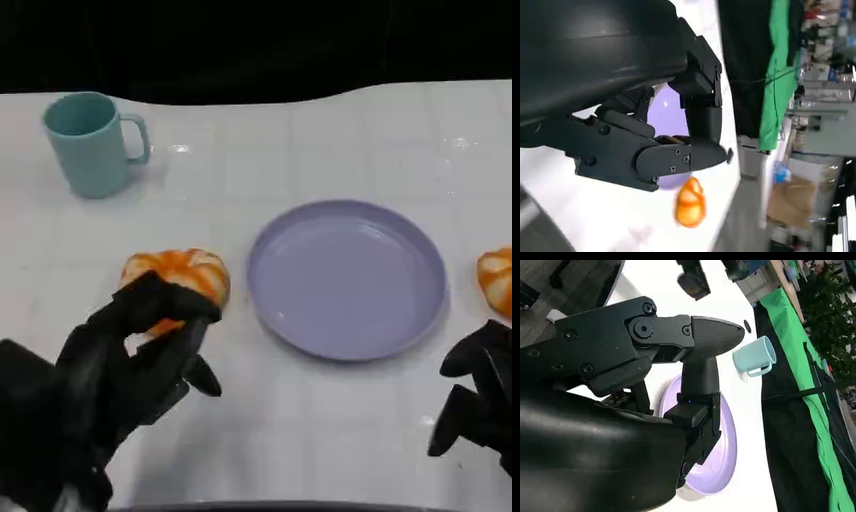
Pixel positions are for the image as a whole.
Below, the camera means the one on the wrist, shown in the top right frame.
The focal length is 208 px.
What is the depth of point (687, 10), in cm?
39.4
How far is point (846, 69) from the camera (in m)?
5.330
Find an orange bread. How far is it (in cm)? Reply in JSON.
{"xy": [690, 202], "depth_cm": 42.7}
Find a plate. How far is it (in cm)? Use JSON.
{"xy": [667, 107], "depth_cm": 36.9}
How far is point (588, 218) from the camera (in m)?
0.256
